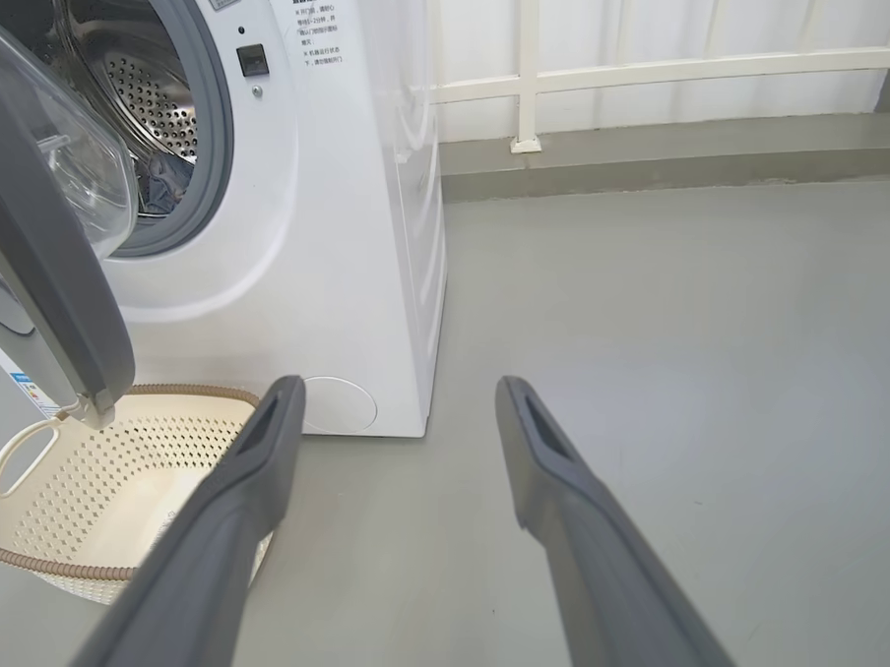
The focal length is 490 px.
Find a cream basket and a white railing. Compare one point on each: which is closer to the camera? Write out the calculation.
Cream basket: at (72, 525), depth ~ 54.1 cm
White railing: at (531, 83), depth ~ 98.2 cm
Depths: 54.1 < 98.2
Answer: cream basket
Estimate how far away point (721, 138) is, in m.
0.995
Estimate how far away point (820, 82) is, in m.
0.962
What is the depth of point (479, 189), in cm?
105.7
